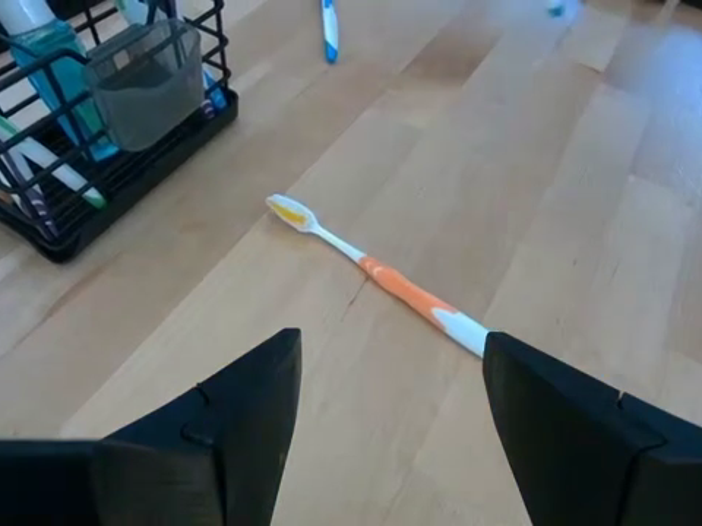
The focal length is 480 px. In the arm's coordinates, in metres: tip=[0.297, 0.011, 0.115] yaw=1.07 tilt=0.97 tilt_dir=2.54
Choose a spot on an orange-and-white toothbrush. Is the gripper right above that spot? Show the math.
Orange-and-white toothbrush: at (465, 330)
Where the gripper would land: (329, 472)
Offset right in the picture: about 0.071 m
Offset up in the picture: about 0.072 m
Picture right, in the arm's axes = (cos(yaw), sin(yaw)) = (cos(1.07), sin(1.07)) = (0.480, 0.877)
Picture up, in the arm's axes = (-sin(yaw), cos(yaw)) = (-0.877, 0.480)
Move = offset right * picture right + offset up * picture up = 0.071 * (0.480, 0.877) + 0.072 * (-0.877, 0.480) = (-0.029, 0.097) m
Goal = tip + move = (0.297, 0.011) + (-0.029, 0.097) = (0.268, 0.108) m
Length of the move = sqrt((-0.029)^2 + 0.097^2) = 0.101 m
Lined up (within 0.02 m)? 0.101 >= 0.02, so no
